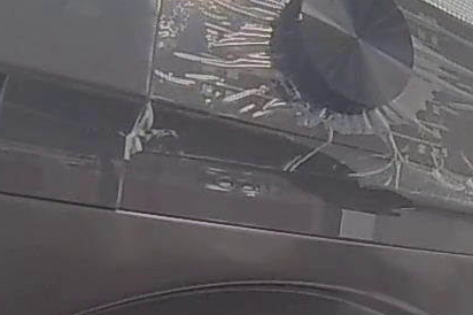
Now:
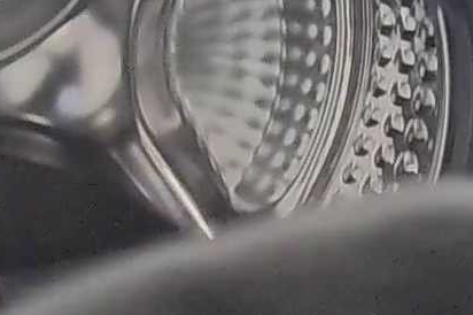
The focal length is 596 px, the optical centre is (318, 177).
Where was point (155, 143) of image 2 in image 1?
out of view
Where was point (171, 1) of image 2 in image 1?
out of view
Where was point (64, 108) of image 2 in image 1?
out of view
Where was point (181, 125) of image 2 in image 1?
out of view
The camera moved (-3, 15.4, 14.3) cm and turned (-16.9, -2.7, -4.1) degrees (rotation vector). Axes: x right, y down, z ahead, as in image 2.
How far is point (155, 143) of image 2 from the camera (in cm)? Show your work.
Match in image 1: out of view, so can't triangulate
Estimated depth ≈ 44.6 cm
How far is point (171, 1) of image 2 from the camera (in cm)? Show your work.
Match in image 1: out of view, so can't triangulate
Estimated depth ≈ 41.5 cm
